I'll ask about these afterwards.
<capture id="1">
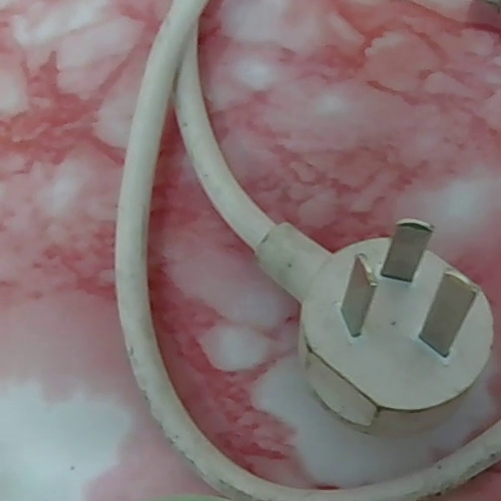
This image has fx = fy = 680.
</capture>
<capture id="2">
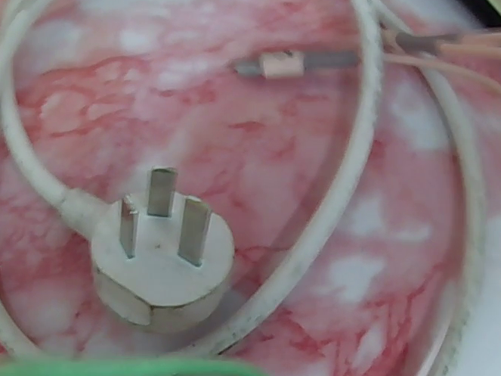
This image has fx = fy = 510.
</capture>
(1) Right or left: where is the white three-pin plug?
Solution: left
